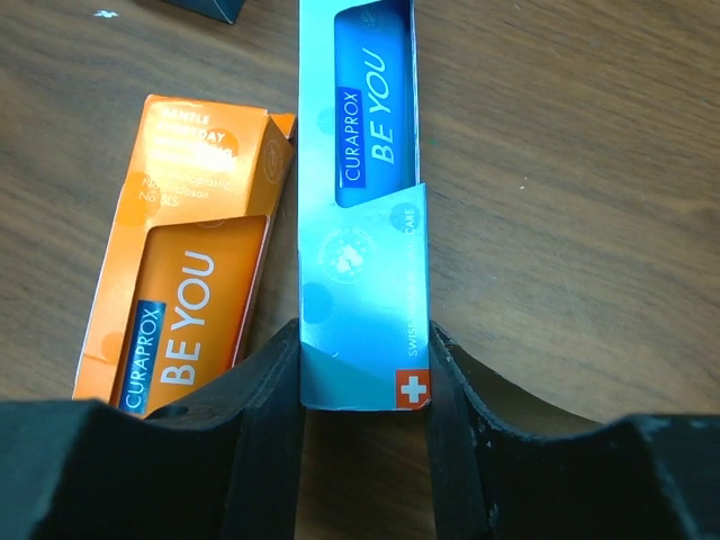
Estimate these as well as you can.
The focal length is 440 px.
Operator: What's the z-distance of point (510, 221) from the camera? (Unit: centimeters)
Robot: Approximately 15.7 centimeters
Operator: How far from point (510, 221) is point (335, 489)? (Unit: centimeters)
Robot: Approximately 11.1 centimeters
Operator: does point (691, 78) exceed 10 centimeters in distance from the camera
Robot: Yes
